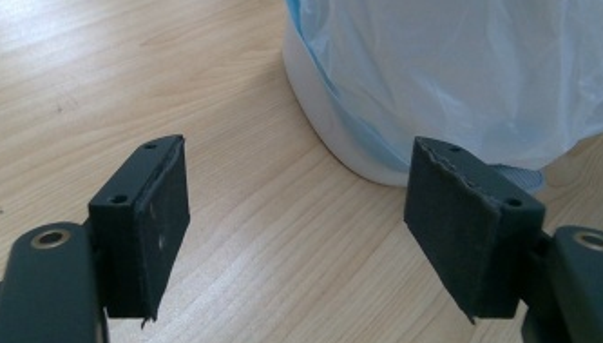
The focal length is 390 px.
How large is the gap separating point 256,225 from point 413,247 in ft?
0.315

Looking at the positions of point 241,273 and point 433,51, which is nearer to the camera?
point 433,51

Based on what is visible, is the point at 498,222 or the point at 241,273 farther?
the point at 241,273

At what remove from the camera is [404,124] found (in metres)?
0.195

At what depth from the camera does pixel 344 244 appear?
23.5cm

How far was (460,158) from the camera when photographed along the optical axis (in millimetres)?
99

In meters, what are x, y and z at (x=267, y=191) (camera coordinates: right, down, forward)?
(-0.022, 0.012, 0.247)

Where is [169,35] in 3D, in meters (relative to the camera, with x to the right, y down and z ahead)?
(-0.110, -0.113, 0.319)

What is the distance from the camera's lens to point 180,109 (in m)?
0.273

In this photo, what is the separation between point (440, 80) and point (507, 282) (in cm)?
10.8

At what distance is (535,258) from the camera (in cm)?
7.8

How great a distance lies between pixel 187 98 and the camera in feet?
0.921

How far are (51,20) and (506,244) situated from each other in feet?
1.171

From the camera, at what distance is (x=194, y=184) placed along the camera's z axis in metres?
0.240

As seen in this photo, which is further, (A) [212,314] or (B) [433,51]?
(A) [212,314]

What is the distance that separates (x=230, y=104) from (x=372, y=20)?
0.465 ft

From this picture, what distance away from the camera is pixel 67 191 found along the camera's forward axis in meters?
0.221
